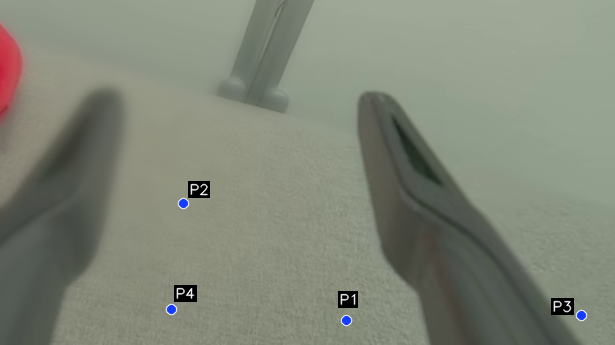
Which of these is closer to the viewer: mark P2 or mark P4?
mark P4
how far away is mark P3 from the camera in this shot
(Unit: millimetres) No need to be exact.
422
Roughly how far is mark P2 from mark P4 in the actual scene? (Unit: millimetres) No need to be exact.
80
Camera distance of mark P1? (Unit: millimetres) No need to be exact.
331
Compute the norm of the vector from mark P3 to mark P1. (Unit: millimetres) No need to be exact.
185
